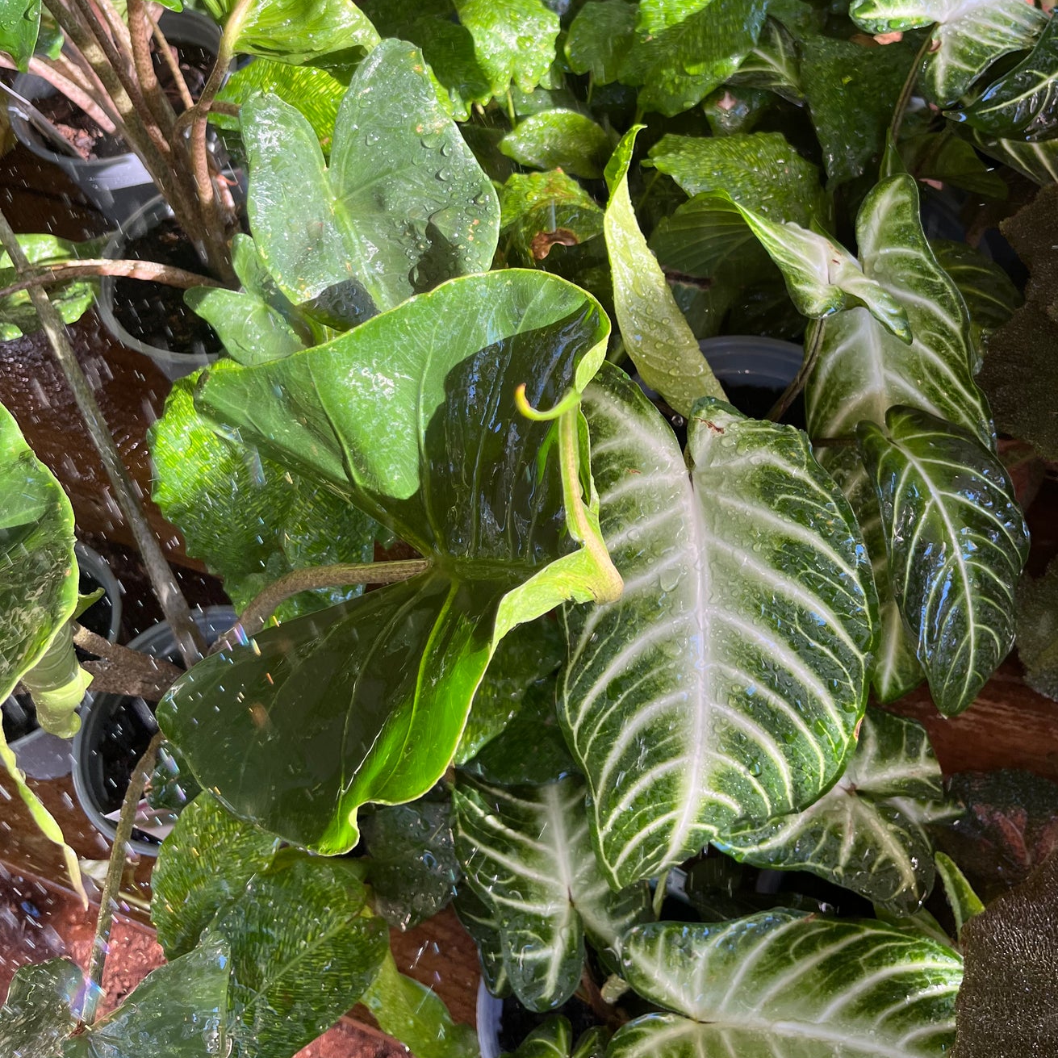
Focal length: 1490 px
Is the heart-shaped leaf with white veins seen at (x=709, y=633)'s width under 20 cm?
Yes
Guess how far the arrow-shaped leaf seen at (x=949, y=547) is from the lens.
Approx. 59.4 cm
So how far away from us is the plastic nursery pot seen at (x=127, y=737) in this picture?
Approx. 75.1 cm
